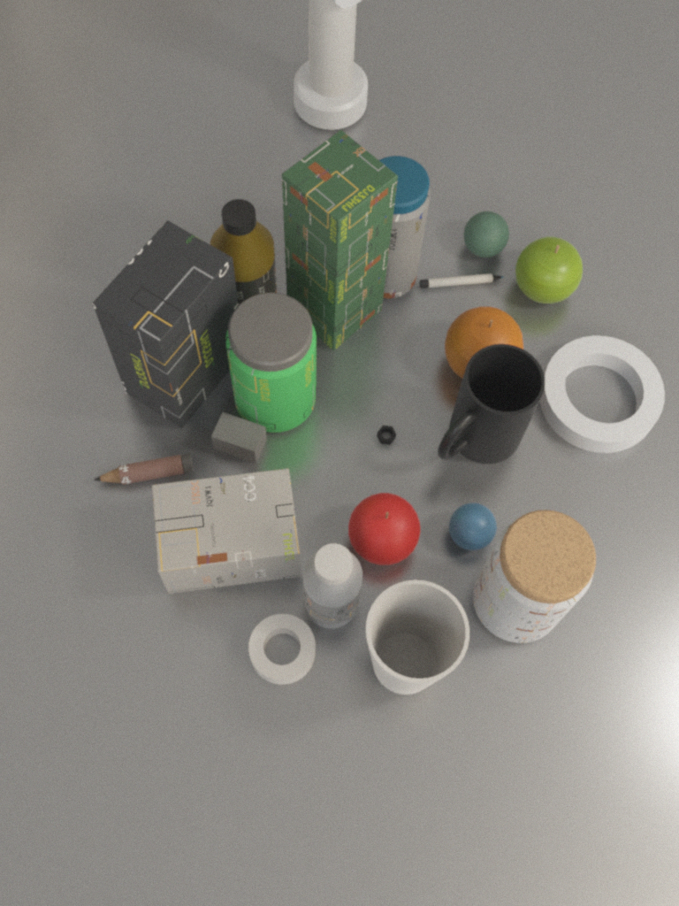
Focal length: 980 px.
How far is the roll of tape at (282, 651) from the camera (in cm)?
83.8
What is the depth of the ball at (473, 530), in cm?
87.6
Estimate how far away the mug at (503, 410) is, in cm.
85.1
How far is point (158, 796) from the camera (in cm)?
80.8
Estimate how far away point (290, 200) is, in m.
0.833
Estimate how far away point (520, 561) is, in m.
0.756
